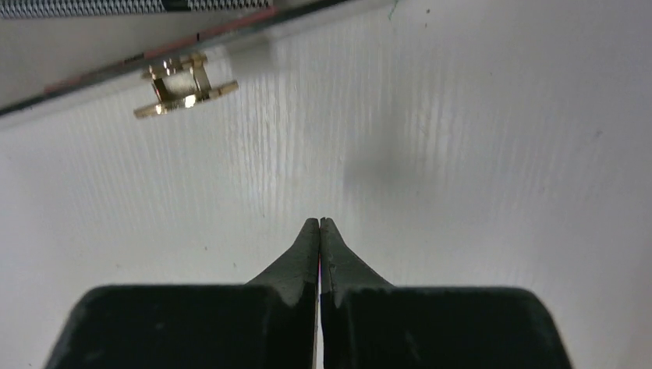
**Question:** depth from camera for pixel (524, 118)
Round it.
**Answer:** Approximately 15 cm.

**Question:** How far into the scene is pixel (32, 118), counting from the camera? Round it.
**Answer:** I'd say 19 cm.

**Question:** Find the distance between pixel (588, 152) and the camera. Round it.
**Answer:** Roughly 15 cm.

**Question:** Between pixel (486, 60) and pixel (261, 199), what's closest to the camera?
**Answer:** Pixel (486, 60).

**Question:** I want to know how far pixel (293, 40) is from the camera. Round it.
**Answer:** 15 cm from the camera.

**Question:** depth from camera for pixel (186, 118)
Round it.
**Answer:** It's 18 cm away.

